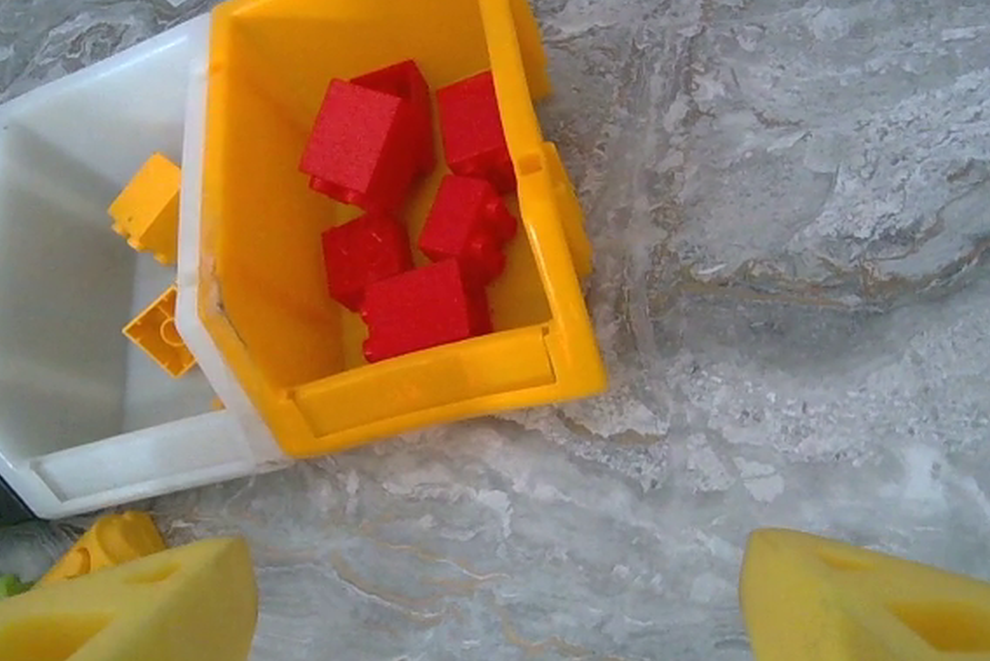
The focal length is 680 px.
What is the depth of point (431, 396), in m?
0.230
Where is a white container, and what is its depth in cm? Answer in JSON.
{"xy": [82, 426], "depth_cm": 29.8}
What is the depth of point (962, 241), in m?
0.224
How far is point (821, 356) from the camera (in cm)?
22.7
